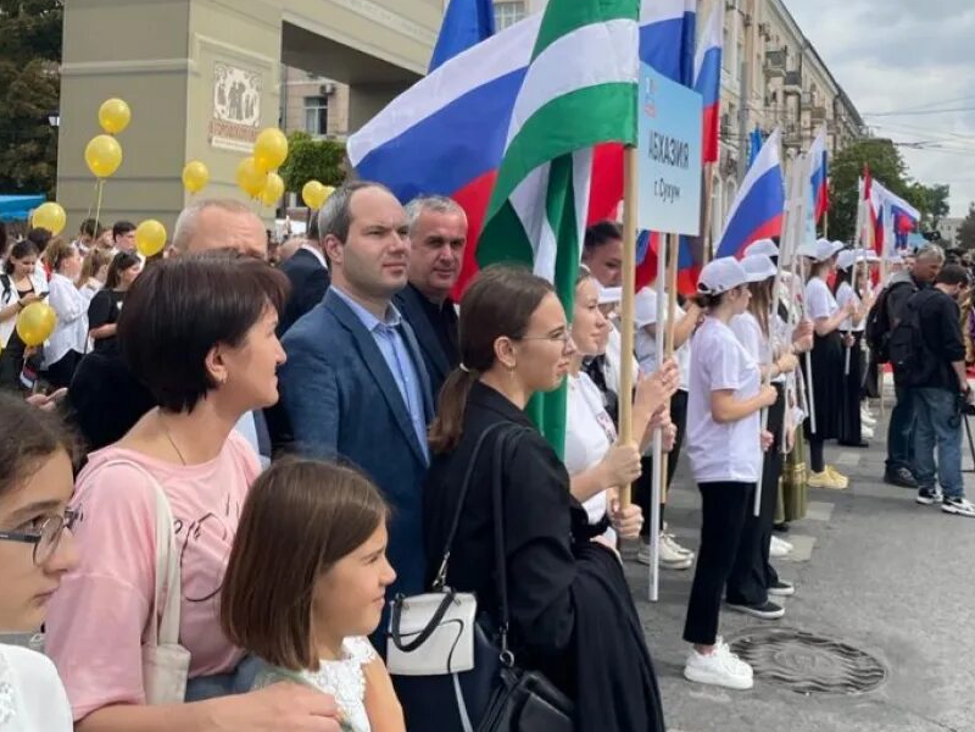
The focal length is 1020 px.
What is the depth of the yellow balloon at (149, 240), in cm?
950.0
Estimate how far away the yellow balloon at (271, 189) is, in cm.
1096.9
